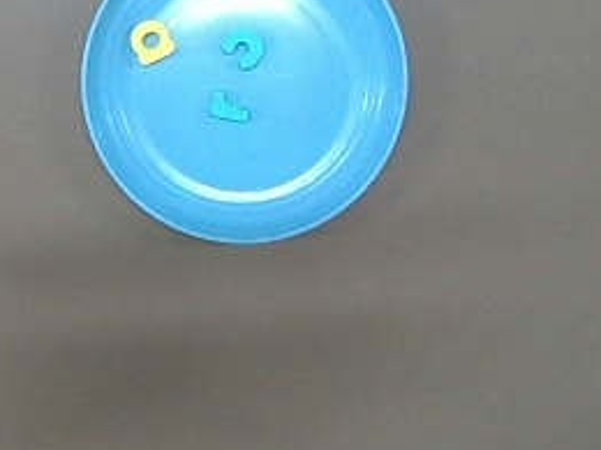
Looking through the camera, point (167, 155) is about 55.9cm away.
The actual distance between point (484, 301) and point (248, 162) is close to 17.9cm.
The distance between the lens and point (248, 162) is 56.7cm.
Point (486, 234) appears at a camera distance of 60.3cm.
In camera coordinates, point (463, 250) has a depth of 60.3cm.
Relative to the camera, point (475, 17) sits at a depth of 57.4cm.
